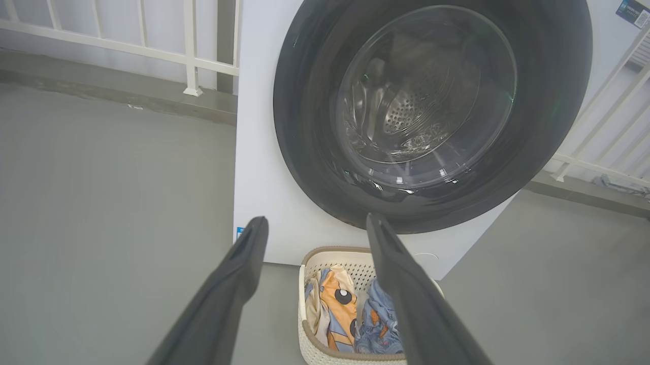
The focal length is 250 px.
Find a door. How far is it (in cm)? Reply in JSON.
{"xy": [304, 126], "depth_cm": 38.0}
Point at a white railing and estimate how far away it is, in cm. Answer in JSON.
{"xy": [190, 56], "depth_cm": 101.6}
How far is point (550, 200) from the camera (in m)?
1.37
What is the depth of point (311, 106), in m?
0.37
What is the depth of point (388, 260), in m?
0.08
